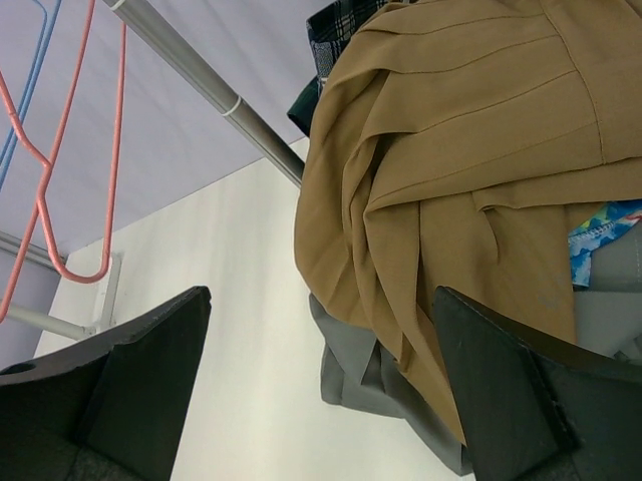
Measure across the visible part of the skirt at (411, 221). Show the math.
True span ≈ 22.5 cm
Endpoints: (295, 221), (585, 221)
Span in the image = 585 − 295 = 290 px
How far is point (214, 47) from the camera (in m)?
0.538
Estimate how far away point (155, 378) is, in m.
0.102
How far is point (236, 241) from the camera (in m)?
0.648
